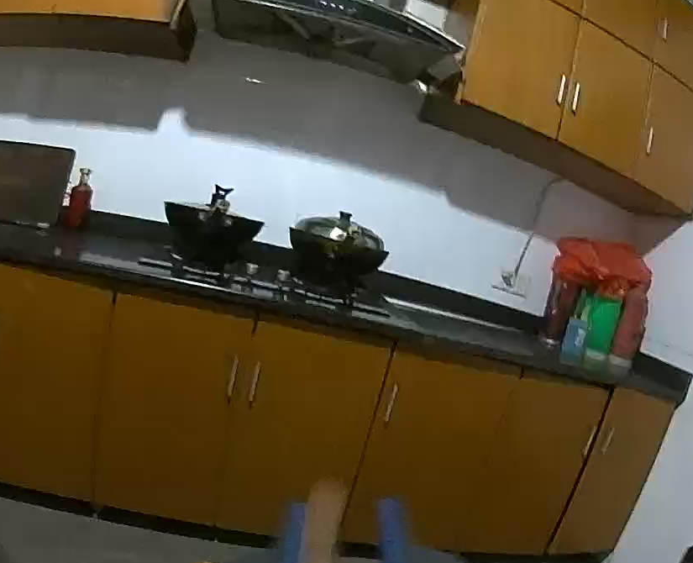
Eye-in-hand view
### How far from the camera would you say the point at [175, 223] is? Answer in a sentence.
The point at [175, 223] is at a depth of 1.46m.

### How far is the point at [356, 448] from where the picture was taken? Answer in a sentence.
By my estimate, the point at [356, 448] is 1.39m from the camera.

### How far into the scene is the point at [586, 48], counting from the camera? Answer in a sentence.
The point at [586, 48] is at a depth of 1.59m.

